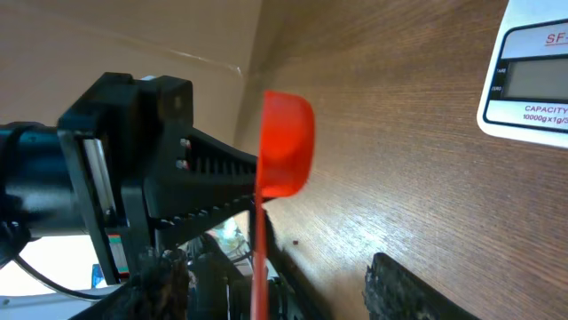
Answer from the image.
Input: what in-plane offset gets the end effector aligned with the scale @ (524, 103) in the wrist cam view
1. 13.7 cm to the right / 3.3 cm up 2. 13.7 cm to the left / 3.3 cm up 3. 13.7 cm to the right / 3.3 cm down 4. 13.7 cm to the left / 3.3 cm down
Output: 1.
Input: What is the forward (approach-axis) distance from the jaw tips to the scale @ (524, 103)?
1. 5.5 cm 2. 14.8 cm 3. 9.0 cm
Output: 3.
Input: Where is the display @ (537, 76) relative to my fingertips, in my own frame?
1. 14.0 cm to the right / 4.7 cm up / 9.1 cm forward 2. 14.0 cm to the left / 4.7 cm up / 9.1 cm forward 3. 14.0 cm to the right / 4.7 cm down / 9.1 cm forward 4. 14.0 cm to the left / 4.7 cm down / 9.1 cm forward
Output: 1.
